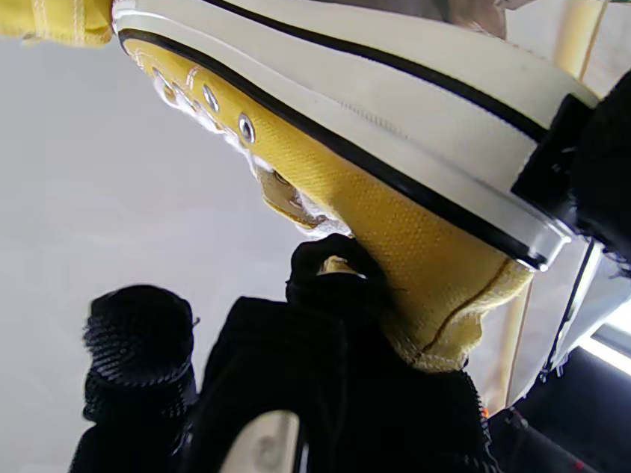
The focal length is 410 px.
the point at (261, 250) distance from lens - 54 cm
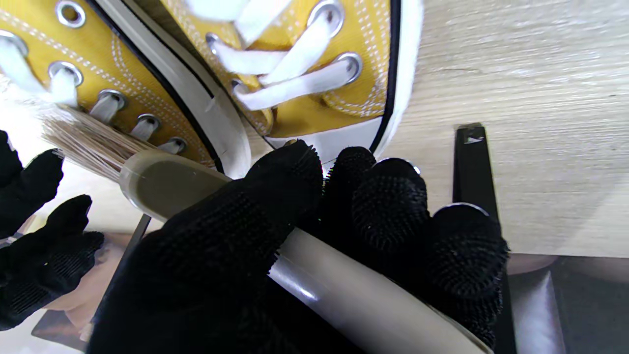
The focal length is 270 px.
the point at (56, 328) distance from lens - 48 cm
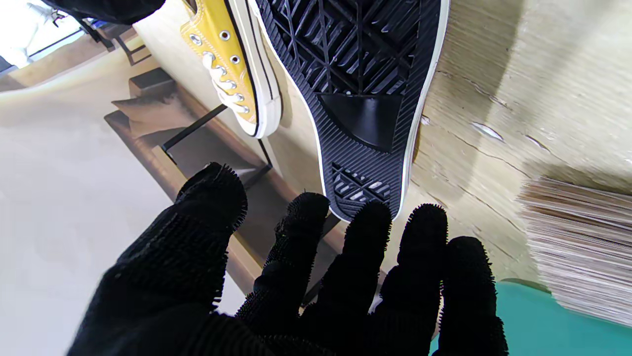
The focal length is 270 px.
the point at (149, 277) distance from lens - 6 cm
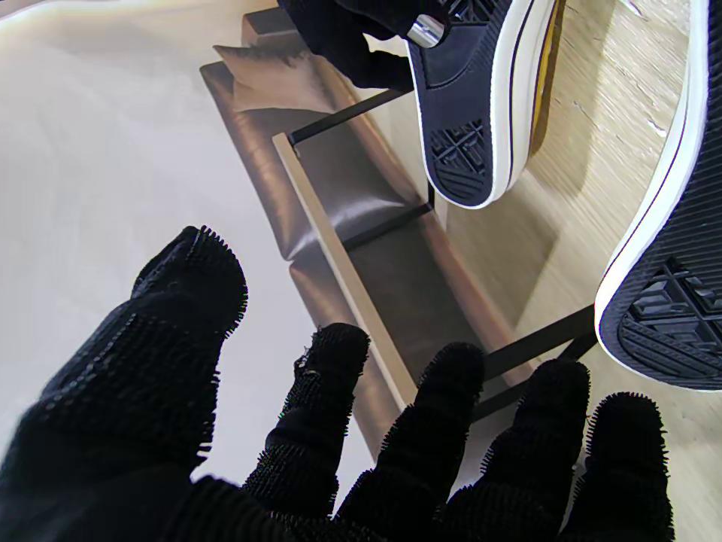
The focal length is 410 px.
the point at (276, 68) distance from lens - 72 cm
